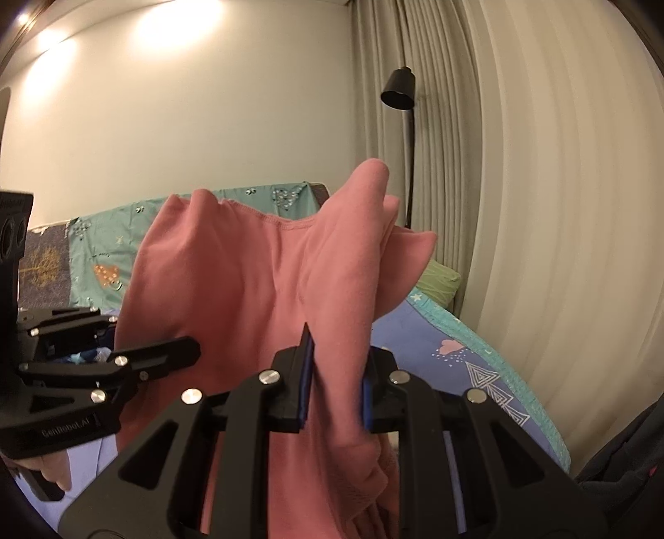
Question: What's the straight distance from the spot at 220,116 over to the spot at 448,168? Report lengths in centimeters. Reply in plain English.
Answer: About 117.5 cm.

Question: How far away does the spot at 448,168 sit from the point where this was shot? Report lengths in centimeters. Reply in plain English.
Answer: 81.0 cm.

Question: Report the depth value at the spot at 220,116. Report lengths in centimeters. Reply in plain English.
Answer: Somewhere near 113.0 cm.

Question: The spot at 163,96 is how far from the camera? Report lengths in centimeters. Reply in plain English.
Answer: It's roughly 95.8 cm from the lens.

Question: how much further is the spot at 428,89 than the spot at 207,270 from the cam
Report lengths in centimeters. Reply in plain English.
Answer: 63.7 cm, approximately.

